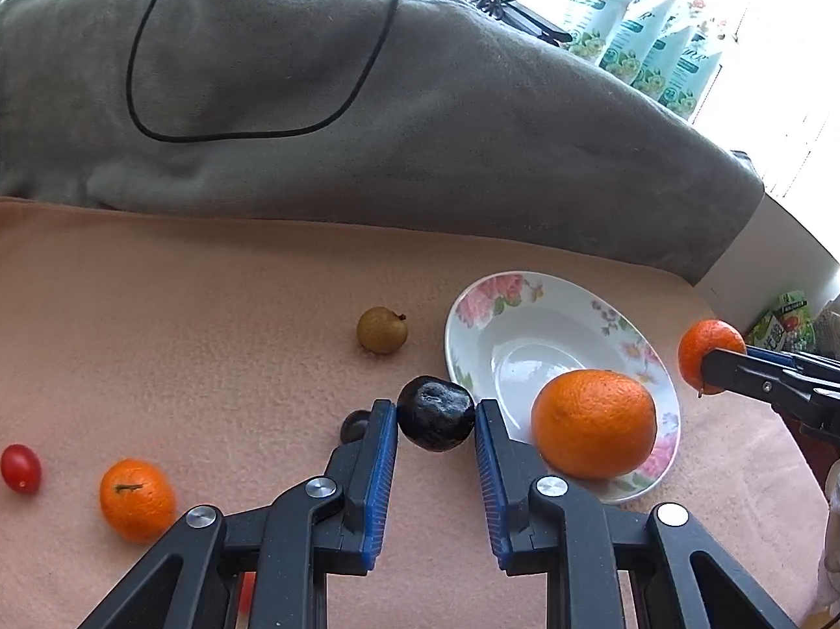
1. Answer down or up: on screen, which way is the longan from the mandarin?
up
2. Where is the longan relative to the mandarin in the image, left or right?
right
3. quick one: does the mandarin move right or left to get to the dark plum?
right
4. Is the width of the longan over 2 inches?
no
